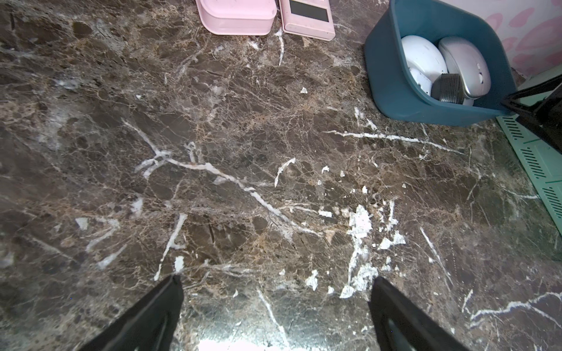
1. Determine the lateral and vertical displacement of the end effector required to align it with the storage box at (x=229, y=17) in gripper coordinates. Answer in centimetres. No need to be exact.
Left: 5 cm and up: 14 cm
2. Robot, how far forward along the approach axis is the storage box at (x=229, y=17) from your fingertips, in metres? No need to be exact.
0.21 m
